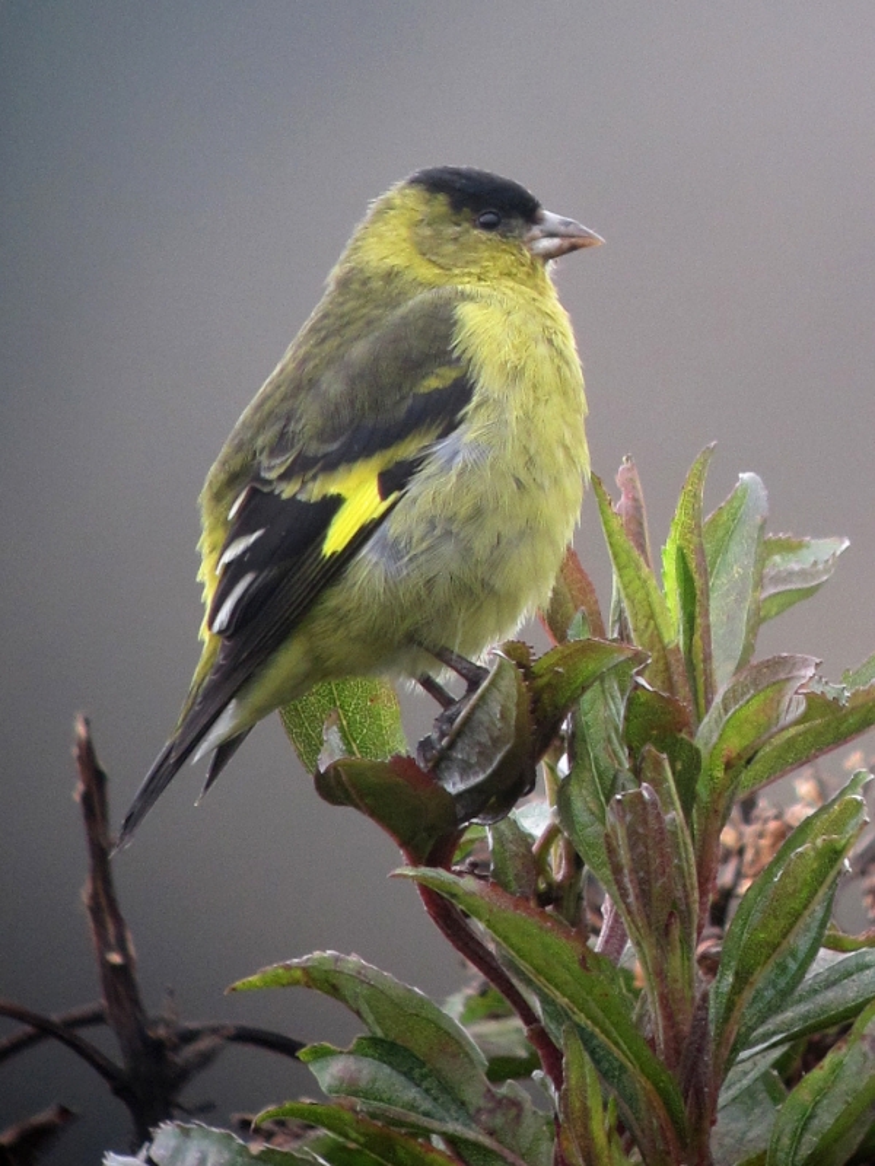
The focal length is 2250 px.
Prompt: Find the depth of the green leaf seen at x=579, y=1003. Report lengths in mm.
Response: Around 319 millimeters

